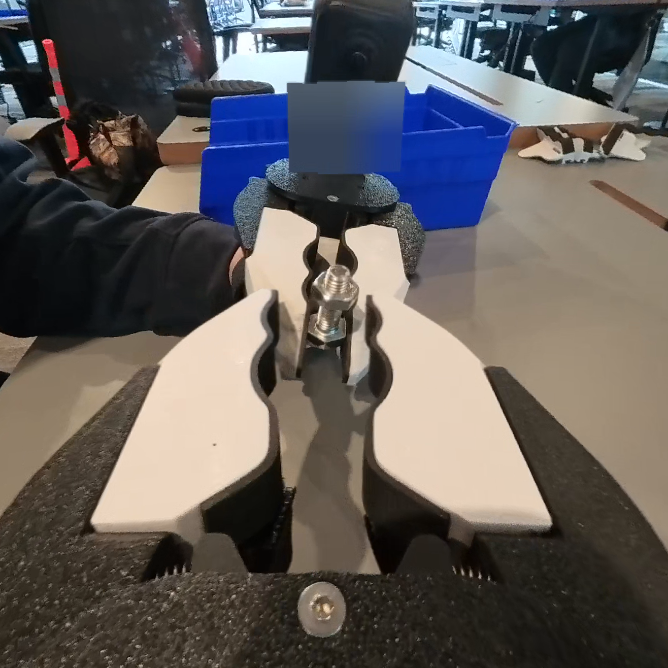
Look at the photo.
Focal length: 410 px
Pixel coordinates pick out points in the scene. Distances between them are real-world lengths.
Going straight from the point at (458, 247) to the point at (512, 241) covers 2 inches.
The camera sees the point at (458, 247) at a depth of 16 inches.
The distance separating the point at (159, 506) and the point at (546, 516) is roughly 2 inches.
